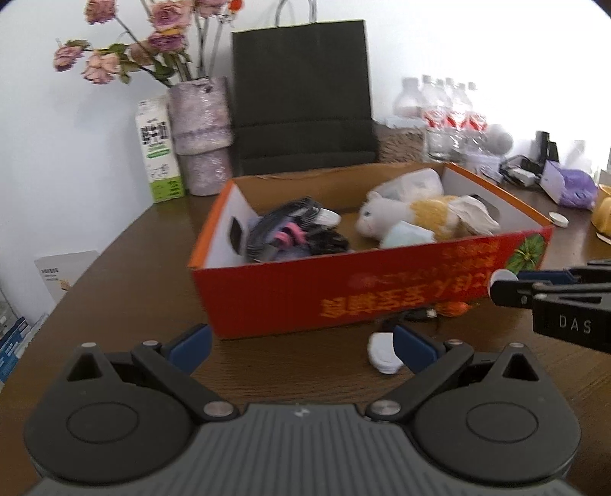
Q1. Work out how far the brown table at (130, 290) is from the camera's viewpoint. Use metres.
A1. 0.30

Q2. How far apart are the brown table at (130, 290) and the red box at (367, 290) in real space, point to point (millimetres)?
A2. 270

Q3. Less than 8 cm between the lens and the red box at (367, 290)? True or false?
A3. false

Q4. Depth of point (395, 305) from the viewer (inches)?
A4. 9

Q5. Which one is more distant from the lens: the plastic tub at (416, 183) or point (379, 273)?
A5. plastic tub at (416, 183)

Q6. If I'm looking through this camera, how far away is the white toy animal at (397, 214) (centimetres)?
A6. 29

